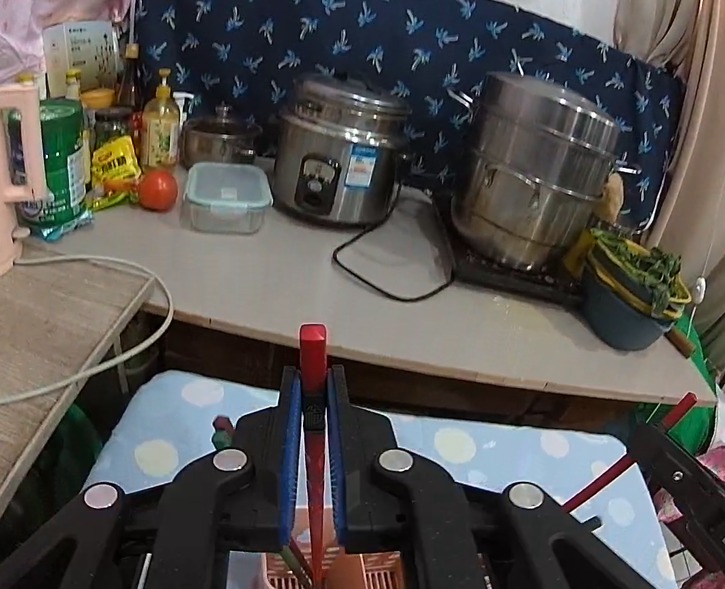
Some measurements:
Hey, which is nearer the camera, the surface at column 161, row 97 or the surface at column 78, row 108? Tell me briefly. The surface at column 78, row 108 sits closer.
Please determine whether the surface at column 224, row 363 is closer to the camera than the surface at column 648, row 62. Yes.
Is the surface at column 416, row 202 more than 76 cm from where the picture was taken? Yes.
What's the depth of the surface at column 83, row 361 in this frame? Tell me briefly. Looks like 35.3 cm.
Let me know whether the surface at column 405, row 435 is farther from the camera than 65 cm. No.
